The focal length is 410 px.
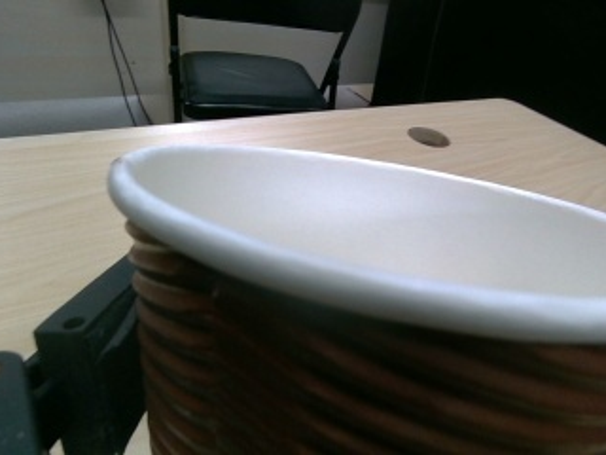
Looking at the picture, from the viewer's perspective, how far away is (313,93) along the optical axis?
1173 millimetres

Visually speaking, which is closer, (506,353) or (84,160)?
(506,353)

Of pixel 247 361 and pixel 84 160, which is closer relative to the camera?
pixel 247 361

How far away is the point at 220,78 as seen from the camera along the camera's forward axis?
115.2 centimetres

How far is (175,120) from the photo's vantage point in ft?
3.606

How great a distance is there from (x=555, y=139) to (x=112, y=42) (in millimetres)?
1238

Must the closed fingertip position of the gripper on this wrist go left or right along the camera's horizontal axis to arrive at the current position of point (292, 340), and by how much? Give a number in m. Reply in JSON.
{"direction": "left", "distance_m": 0.018}

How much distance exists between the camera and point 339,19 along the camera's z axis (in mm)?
1029

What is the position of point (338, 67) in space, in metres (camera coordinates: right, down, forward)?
(0.103, -0.462, 1.181)

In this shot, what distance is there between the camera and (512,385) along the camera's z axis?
1.67 inches

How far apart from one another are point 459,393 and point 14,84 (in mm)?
1483

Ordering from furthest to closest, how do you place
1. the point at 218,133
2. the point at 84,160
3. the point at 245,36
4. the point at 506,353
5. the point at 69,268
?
the point at 245,36, the point at 218,133, the point at 84,160, the point at 69,268, the point at 506,353

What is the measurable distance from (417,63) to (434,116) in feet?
2.840

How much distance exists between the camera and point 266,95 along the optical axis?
3.620 ft

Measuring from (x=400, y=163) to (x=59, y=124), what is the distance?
1189mm

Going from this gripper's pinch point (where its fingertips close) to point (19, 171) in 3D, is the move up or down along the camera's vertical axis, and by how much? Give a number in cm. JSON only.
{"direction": "up", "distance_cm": 4.8}

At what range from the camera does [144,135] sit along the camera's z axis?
37.3cm

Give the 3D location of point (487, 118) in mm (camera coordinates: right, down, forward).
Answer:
(250, -147, 539)

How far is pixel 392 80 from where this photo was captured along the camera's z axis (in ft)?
4.610

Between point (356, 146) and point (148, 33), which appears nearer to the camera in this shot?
point (356, 146)

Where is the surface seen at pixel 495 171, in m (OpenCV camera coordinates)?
(0.200, -0.058, 0.415)

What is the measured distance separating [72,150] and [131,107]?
1.150m

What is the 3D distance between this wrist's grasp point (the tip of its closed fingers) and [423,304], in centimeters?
7.3

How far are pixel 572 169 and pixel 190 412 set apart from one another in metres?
0.511

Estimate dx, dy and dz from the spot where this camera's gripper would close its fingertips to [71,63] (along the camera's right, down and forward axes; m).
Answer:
(-0.688, -0.484, 1.120)

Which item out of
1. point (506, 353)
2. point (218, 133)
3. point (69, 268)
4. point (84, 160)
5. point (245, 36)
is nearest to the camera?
point (506, 353)

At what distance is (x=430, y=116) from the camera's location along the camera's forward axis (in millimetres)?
513
